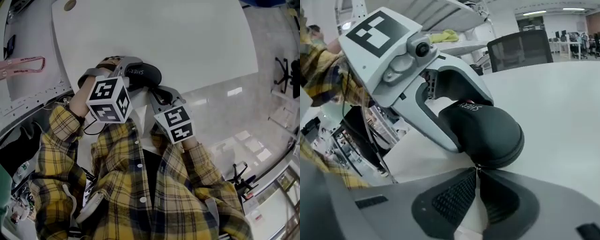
Relative to the camera, the black office chair at 518,50 sits at a depth of 22 inches.
Relative to the camera, point 466,77 sits at a depth of 6 inches.
Relative to the camera, the case at 485,130 sits at a depth of 4 inches.
Relative to the camera, point 456,41 sits at a depth of 25 inches.
Relative to the camera, point 499,120 sits at a depth of 4 inches.
Relative to the camera, point 522,120 sits at a depth of 6 inches.
The camera is separated from point 498,172 by 3 inches.
Measured from the camera, point 550,167 is 3 inches away.
